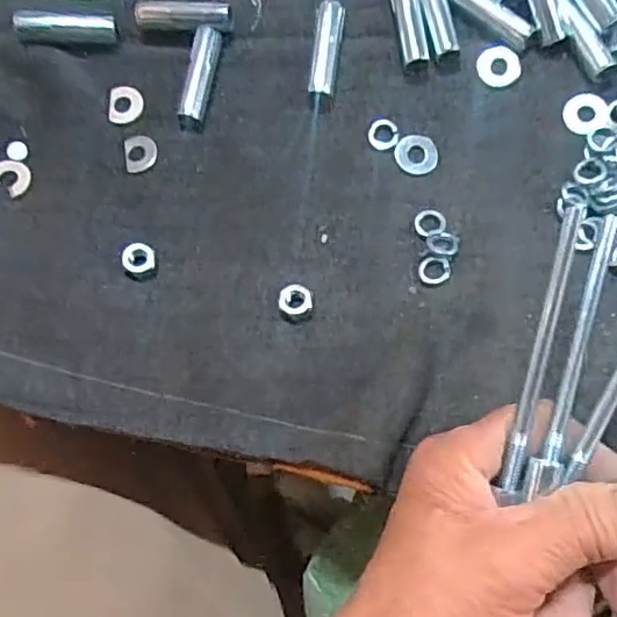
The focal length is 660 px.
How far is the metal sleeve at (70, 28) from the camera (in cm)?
30.1
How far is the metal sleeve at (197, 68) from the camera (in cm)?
29.8
